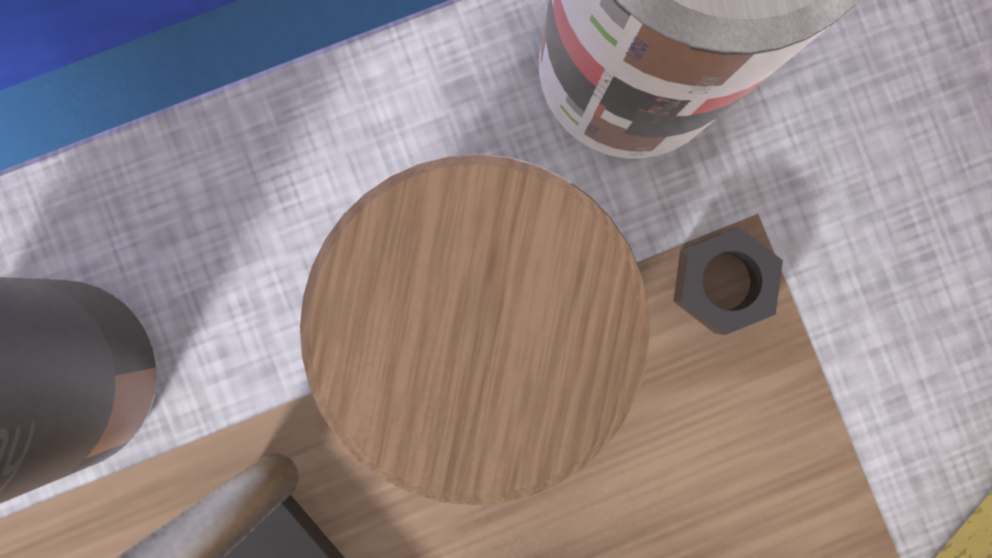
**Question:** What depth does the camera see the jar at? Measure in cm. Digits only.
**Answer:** 17.5

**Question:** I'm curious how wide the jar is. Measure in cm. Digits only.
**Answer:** 5.9

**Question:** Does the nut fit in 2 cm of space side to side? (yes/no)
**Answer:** No.

